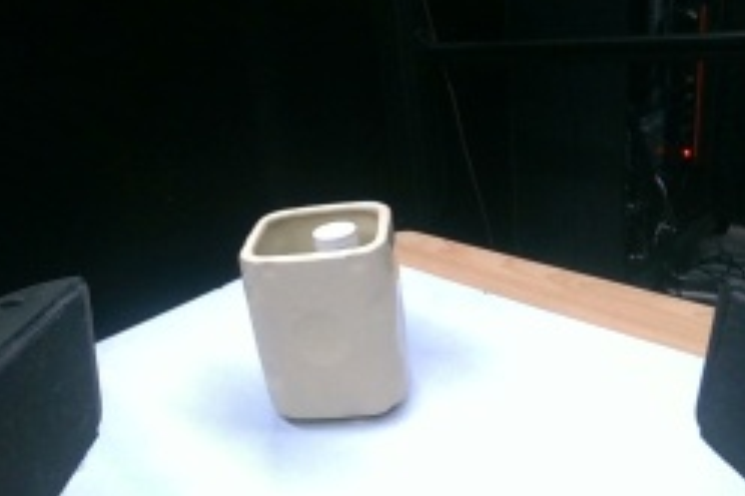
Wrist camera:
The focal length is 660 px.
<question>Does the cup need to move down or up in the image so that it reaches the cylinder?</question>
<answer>up</answer>
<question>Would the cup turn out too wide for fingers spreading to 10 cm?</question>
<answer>no</answer>
